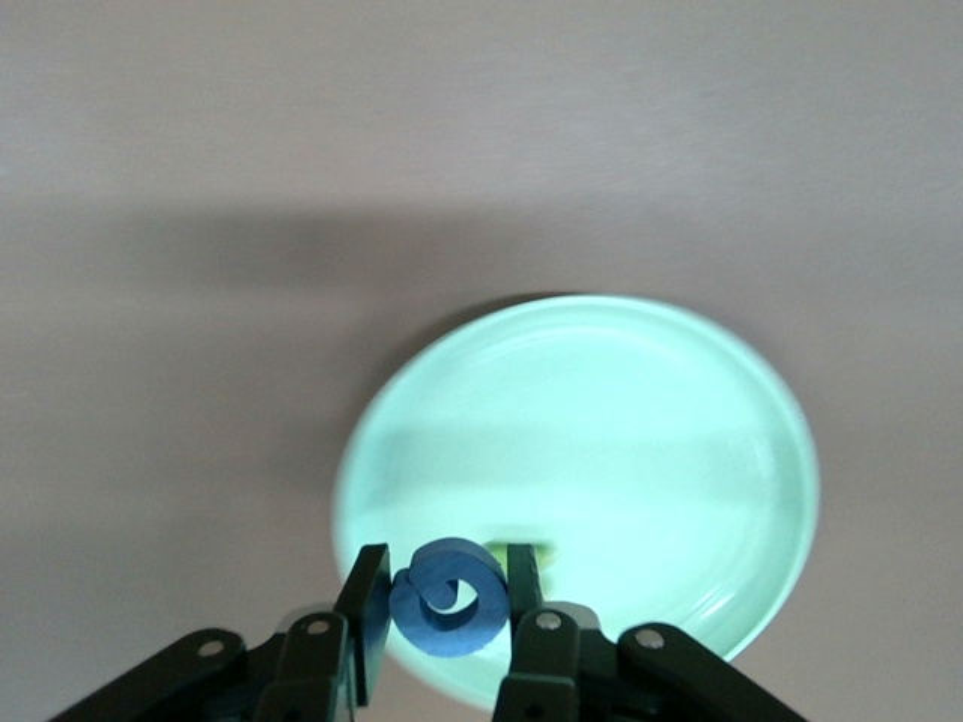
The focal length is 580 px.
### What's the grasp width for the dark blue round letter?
0.031 metres.

